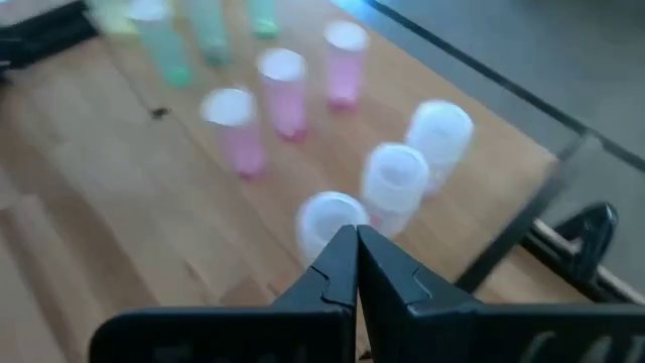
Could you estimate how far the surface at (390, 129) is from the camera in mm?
257
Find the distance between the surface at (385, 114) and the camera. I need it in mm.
264
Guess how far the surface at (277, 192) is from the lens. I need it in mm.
226
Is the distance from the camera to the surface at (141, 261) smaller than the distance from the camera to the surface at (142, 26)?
No
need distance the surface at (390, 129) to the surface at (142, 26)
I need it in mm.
195
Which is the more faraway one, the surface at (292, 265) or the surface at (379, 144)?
surface at (292, 265)
